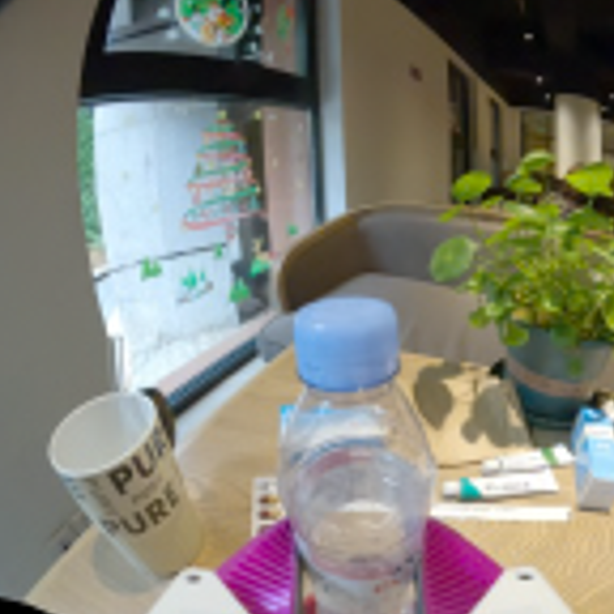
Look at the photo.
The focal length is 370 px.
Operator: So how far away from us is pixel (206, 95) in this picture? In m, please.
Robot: Pixel (206, 95) sits about 1.035m away.
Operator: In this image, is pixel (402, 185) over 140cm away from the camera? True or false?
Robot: true
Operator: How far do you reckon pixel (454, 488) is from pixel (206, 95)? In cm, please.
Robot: Roughly 123.6cm in a straight line.
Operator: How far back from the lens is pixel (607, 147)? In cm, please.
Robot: That's 372.0cm.
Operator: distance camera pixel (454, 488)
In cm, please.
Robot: I'd say 27.5cm.
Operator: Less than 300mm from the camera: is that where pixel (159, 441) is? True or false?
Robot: true
